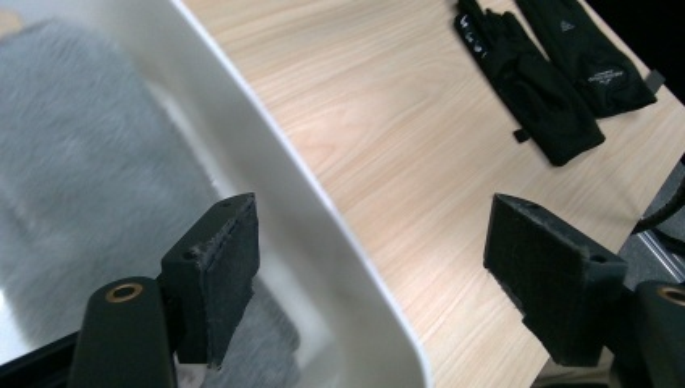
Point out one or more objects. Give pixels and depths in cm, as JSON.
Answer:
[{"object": "grey fuzzy cloth", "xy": [71, 146], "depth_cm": 16.5}]

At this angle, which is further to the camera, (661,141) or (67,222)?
(661,141)

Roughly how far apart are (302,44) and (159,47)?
139mm

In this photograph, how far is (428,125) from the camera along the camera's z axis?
32.0cm

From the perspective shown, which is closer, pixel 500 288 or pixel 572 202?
pixel 500 288

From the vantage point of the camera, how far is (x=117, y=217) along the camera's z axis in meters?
0.159

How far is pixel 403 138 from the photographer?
306 mm

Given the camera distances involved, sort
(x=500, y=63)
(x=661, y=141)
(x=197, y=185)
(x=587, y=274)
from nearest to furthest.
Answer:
(x=587, y=274) < (x=197, y=185) < (x=500, y=63) < (x=661, y=141)

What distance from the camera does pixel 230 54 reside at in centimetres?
28.6

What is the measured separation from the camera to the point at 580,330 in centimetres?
6.8

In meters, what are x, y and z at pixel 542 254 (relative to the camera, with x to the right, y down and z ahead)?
(0.044, 0.013, 0.077)

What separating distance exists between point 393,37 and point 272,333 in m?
0.297

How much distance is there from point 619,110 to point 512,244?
0.426 m

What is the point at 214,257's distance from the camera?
7.2 cm

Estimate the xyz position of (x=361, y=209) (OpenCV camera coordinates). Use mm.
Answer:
(14, 12, 271)

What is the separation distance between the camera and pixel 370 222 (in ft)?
0.886

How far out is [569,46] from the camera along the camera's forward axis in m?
0.404

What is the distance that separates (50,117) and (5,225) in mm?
53
